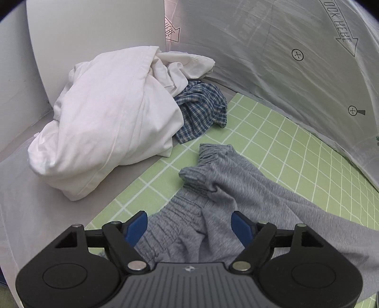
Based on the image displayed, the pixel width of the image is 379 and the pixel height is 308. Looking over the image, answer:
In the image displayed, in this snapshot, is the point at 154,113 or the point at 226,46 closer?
the point at 154,113

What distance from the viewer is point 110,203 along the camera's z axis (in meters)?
0.220

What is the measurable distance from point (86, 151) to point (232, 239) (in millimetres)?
182

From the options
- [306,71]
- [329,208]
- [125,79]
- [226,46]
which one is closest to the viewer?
[125,79]

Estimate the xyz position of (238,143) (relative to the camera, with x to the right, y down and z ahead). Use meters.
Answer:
(0.088, -0.052, 0.309)

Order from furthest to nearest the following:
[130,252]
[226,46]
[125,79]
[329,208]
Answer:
[226,46], [329,208], [125,79], [130,252]

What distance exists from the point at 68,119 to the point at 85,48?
278 mm

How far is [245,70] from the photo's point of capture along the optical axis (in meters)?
0.393

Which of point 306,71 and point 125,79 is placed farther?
point 306,71

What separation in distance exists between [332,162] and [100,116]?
47.0cm

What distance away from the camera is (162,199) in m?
0.234

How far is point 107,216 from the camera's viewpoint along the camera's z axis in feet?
0.688

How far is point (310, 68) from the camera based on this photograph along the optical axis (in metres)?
0.282

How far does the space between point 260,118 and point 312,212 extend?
0.787 ft

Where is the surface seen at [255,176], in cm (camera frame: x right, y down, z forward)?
(9.4, 0.7, 24.2)

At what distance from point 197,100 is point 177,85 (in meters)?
0.046

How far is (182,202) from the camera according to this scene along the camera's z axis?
0.223 m

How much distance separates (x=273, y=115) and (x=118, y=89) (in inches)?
13.46

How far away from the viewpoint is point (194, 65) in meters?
0.315

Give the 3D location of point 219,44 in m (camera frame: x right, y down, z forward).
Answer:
(0.083, -0.353, 0.393)

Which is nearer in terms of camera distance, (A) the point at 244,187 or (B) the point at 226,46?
(A) the point at 244,187

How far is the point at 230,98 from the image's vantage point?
40.9cm

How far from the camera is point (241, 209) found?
209 mm
